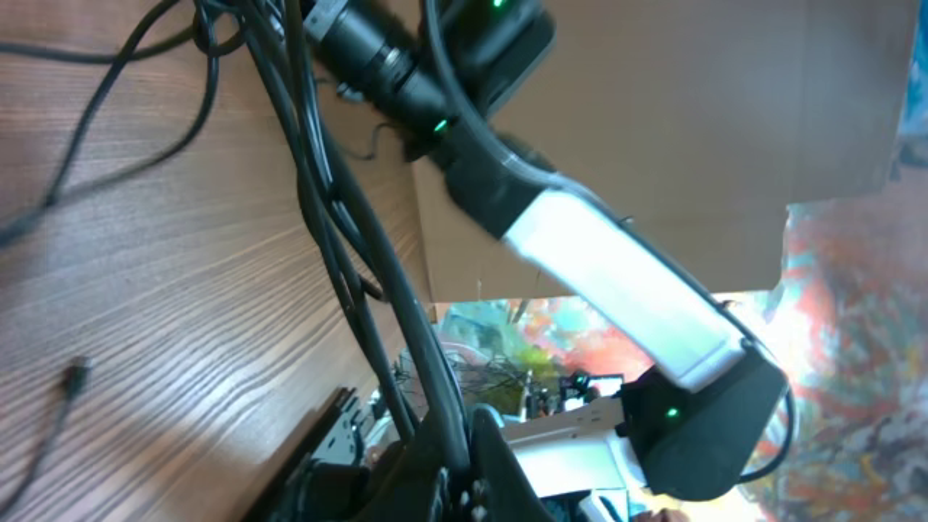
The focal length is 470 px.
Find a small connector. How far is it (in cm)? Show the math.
Position in the image: (79, 370)
Edge pixels: (71, 398), (82, 355)
Size in the image = √((82 − 71)² + (398 − 355)²) = 44 px
Physical size ≈ 2.7 cm
Distance = focal length × physical size ÷ size in the image = 470 × 2.7 ÷ 44 = 28.8 cm
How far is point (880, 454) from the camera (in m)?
2.386
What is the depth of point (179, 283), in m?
0.370
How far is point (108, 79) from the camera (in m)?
0.318
